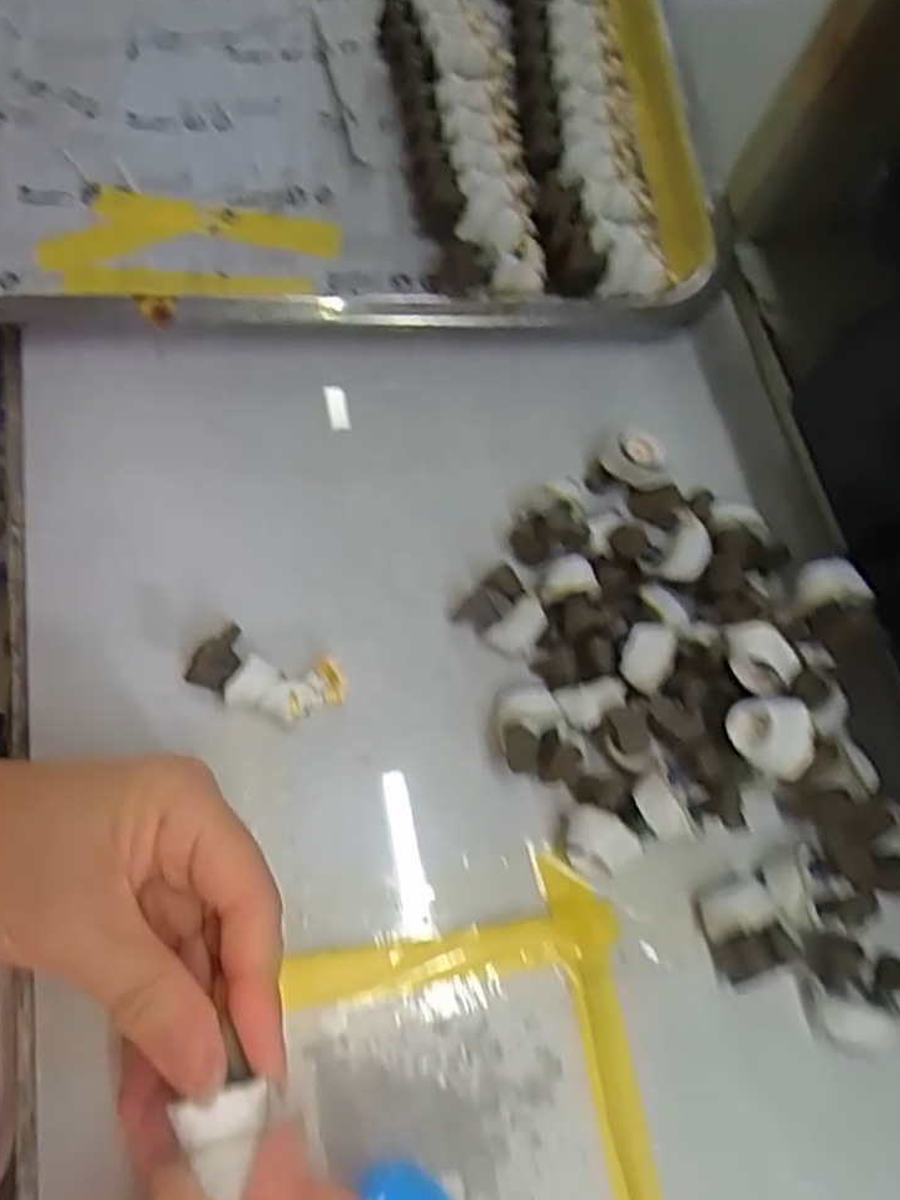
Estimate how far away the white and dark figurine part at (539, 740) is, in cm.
27.2
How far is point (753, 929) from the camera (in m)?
0.25
